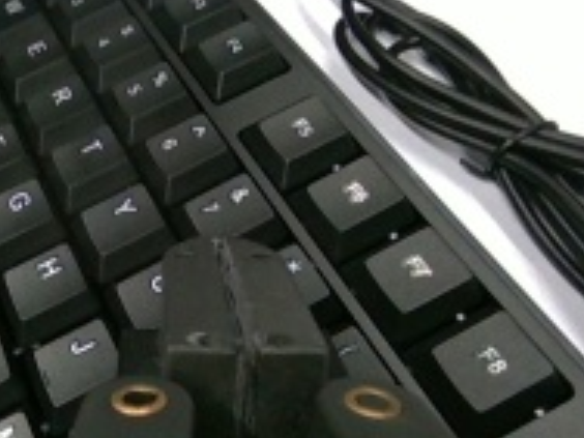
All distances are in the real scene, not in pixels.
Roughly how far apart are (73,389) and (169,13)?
0.314 ft

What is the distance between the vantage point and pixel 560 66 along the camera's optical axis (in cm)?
18.1

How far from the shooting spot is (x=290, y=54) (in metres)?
0.160

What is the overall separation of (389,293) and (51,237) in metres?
0.066

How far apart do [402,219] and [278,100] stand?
0.040 m

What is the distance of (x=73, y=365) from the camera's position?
11.6 centimetres

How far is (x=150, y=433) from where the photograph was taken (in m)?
0.061

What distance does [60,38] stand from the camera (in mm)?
170

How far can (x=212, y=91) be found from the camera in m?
0.153

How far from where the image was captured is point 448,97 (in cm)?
16.1

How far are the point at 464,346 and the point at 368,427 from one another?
0.174 feet

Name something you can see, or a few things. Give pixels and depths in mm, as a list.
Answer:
- black keyboard [20,178]: 140 mm

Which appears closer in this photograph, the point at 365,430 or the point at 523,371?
the point at 365,430

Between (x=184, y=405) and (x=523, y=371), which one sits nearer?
(x=184, y=405)

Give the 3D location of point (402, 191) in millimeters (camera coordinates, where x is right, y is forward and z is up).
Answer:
(20, 136, 5)

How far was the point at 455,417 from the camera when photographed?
0.371 feet

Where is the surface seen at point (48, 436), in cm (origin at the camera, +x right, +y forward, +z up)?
(-4.3, 11.4, -3.9)

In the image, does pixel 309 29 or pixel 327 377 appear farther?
pixel 309 29
